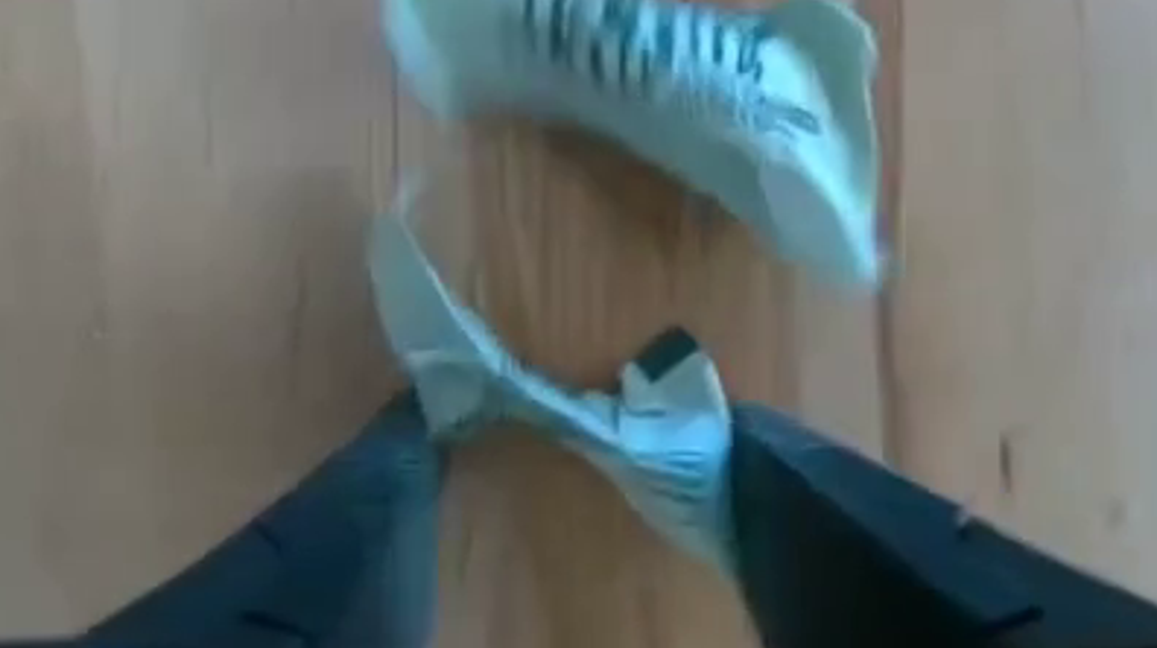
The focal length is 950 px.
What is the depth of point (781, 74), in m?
0.089
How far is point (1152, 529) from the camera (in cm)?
10.5
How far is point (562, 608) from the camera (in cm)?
10.6
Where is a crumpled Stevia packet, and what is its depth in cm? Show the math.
Pixel: (556, 395)
Edge pixels: (377, 300), (730, 469)
Apparent size = √((730 − 377)² + (469 − 300)²) = 391 px
Physical size ≈ 4.0 cm
Depth = focal length × physical size / apparent size = 950 × 4.0 / 391 = 9.7 cm
